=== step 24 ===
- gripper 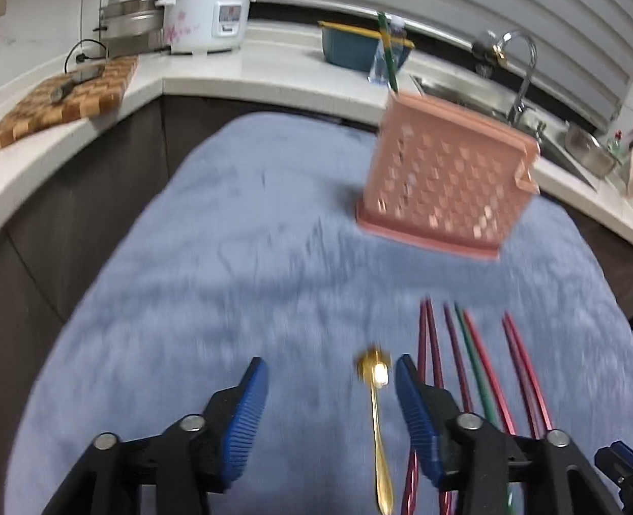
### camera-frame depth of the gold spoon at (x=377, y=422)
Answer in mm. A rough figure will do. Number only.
186

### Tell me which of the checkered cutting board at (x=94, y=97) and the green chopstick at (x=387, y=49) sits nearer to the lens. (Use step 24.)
green chopstick

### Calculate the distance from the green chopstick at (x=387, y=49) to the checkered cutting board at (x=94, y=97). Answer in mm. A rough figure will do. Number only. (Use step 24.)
425

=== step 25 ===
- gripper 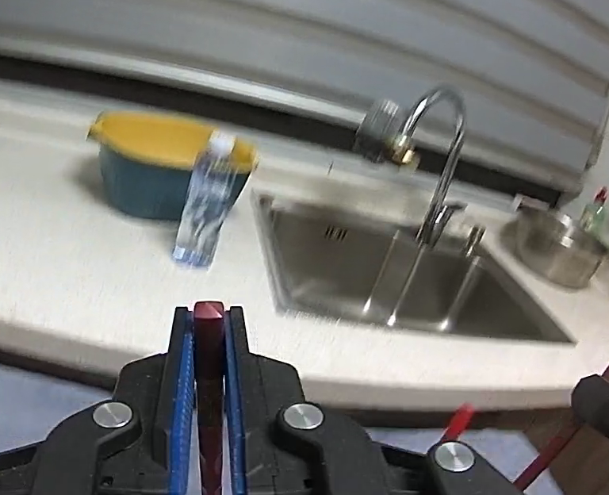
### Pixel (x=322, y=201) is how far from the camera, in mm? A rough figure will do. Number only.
1057

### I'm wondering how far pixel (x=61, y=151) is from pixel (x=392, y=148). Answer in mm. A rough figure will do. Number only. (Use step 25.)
621

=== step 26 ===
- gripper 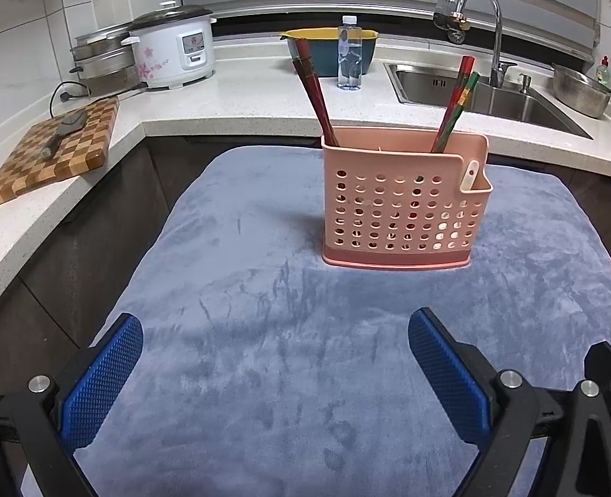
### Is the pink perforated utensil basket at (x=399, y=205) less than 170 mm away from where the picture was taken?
no

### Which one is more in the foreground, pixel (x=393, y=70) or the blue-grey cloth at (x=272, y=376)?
blue-grey cloth at (x=272, y=376)

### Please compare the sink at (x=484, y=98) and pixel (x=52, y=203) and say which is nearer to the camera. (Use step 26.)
pixel (x=52, y=203)

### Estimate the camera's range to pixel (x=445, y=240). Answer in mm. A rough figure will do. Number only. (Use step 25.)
1090

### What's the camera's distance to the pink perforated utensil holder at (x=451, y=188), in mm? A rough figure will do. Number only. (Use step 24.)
282

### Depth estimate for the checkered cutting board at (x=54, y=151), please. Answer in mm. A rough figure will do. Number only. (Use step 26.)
469

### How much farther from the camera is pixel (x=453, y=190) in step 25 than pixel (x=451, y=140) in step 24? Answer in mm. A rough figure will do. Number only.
947

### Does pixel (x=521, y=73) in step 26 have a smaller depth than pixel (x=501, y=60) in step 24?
no

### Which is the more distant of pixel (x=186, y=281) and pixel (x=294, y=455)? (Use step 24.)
pixel (x=186, y=281)

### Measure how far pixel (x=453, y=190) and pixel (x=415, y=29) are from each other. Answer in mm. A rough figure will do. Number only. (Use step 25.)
413

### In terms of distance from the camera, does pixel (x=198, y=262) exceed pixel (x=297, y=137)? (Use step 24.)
no

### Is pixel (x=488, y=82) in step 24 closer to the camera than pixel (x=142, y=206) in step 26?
no

